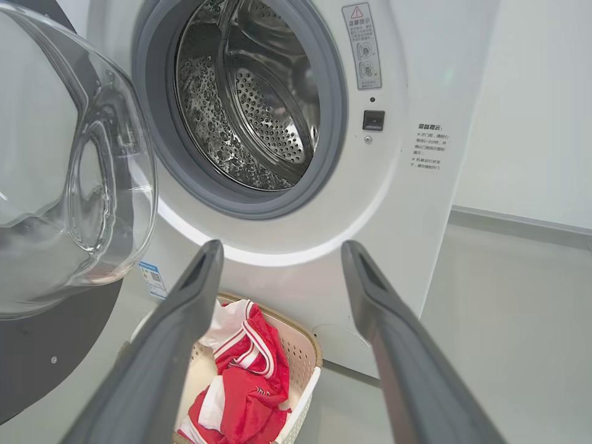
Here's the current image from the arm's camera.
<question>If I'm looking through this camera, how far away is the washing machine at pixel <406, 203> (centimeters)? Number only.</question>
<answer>34.7</answer>
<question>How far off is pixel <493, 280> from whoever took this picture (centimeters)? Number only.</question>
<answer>77.7</answer>
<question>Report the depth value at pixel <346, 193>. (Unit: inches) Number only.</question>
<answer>15.2</answer>
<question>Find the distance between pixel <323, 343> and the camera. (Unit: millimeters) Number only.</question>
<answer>519</answer>
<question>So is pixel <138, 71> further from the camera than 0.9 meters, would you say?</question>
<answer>no</answer>
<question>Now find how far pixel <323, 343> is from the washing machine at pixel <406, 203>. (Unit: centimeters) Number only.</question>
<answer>29.8</answer>
